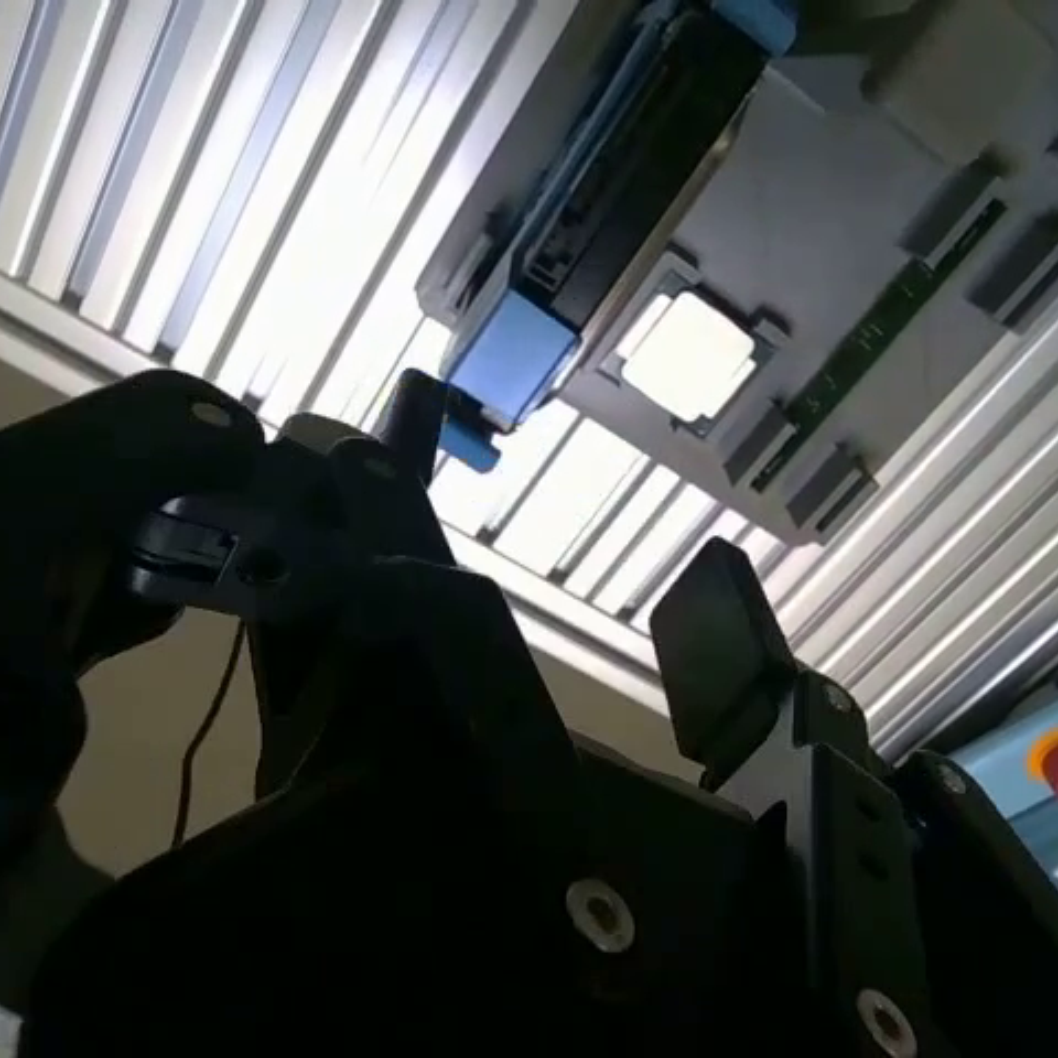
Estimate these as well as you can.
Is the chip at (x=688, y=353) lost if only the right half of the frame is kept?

no

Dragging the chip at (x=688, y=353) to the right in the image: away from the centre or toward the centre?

away from the centre

